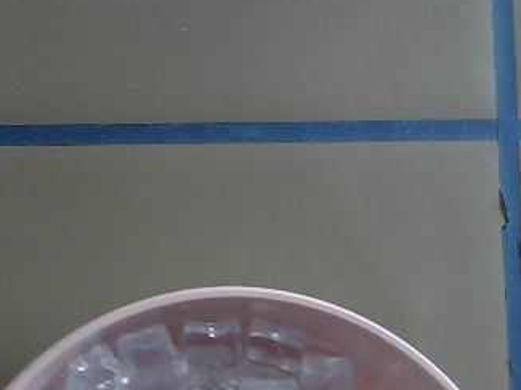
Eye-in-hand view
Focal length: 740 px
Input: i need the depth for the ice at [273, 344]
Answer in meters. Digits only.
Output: 0.295
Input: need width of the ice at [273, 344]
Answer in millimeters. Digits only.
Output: 22
